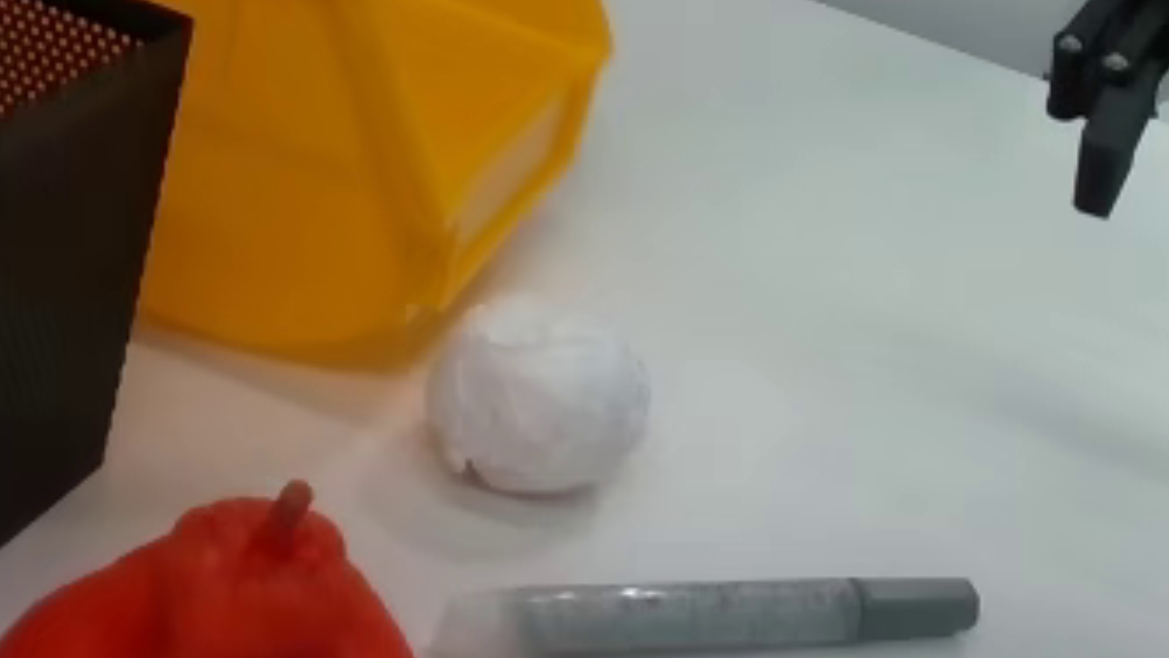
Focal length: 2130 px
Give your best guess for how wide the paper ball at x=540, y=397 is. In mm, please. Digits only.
51
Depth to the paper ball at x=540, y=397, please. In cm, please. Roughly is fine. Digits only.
49
